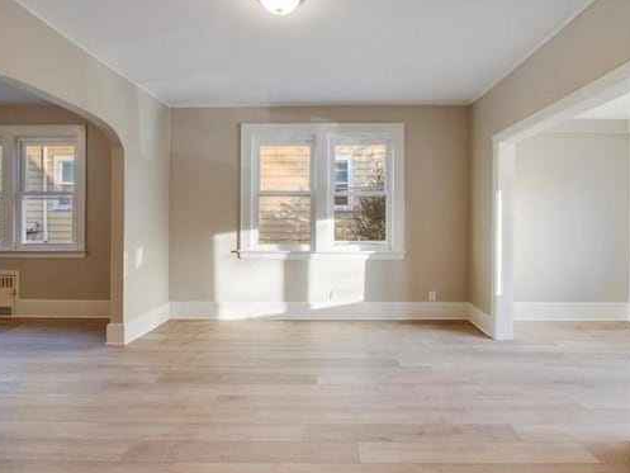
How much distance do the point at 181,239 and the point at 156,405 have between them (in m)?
2.49

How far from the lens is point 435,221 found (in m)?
4.56

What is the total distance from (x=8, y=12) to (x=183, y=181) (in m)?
2.42

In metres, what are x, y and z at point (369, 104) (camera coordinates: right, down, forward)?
(0.63, -1.53, 4.51)

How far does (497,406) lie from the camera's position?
2.43m

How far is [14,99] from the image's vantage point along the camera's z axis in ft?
15.0

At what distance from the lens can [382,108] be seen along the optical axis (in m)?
4.53

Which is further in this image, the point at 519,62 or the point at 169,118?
the point at 169,118

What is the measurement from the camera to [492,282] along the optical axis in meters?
3.90

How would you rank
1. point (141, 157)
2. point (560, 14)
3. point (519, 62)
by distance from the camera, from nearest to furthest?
1. point (560, 14)
2. point (519, 62)
3. point (141, 157)

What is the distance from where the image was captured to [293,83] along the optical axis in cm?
384

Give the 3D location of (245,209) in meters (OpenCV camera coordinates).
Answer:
(-0.81, -0.31, 4.64)

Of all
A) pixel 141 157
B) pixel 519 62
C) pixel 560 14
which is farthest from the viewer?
pixel 141 157

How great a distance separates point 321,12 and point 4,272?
4.70m

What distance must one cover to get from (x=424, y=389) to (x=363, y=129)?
295 centimetres

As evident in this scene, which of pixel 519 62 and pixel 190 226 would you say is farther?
pixel 190 226

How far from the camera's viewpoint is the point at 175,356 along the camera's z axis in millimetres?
3409

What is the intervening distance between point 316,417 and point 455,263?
2.87 metres

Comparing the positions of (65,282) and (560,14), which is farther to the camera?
(65,282)

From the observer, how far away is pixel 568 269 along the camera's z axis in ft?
15.1

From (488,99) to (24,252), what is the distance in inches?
216

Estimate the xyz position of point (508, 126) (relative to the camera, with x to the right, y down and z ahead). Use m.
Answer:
(1.76, -1.00, 3.48)

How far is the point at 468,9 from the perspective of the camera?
244cm
